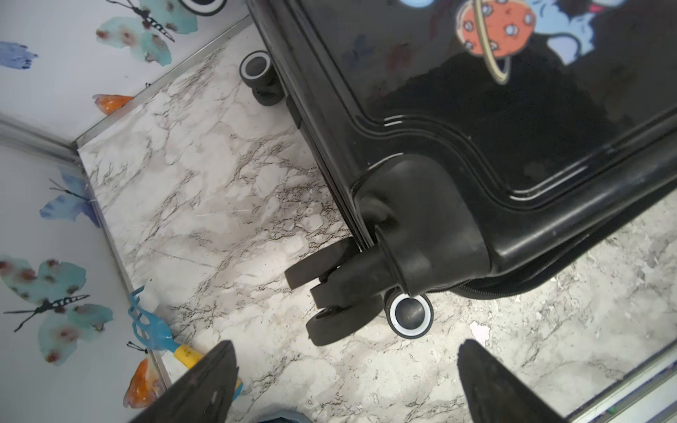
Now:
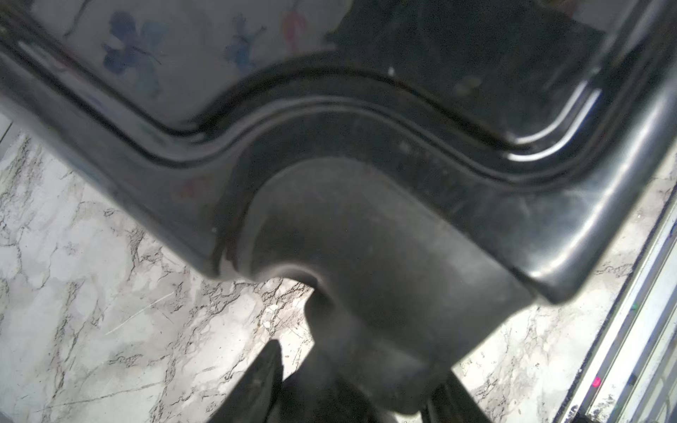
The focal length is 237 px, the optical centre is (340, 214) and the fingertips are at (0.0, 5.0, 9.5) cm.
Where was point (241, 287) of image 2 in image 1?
[298, 229]
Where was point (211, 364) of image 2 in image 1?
[254, 273]
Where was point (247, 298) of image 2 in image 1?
[298, 239]
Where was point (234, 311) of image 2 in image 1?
[286, 244]
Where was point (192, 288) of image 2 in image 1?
[264, 213]
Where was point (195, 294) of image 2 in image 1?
[265, 218]
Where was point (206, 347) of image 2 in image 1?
[255, 259]
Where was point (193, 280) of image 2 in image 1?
[268, 208]
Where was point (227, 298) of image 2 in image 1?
[285, 232]
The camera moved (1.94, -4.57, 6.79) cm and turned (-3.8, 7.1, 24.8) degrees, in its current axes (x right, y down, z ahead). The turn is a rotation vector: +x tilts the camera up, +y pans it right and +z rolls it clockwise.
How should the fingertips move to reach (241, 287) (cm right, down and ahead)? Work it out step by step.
Same point in image 1: (298, 229)
Lens distortion: small, but non-square pixels can throw off triangulation
Depth by eye ≈ 27.0 cm
Right of the camera ≈ -11.3 cm
Down from the camera ≈ 7.8 cm
From the fingertips = (right, down, depth) - fingertips = (-11.3, 7.8, 27.0) - (0.0, 5.0, 9.5) = (-11.3, 2.8, 17.5) cm
Between the fingers? no
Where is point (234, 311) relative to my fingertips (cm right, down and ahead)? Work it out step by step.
Same point in image 1: (286, 244)
Lens distortion: small, but non-square pixels can throw off triangulation
Depth by eye ≈ 26.9 cm
Right of the camera ≈ -12.1 cm
Down from the camera ≈ 10.3 cm
From the fingertips = (right, down, depth) - fingertips = (-12.1, 10.3, 26.9) - (0.0, 5.0, 9.5) = (-12.1, 5.3, 17.4) cm
Between the fingers? no
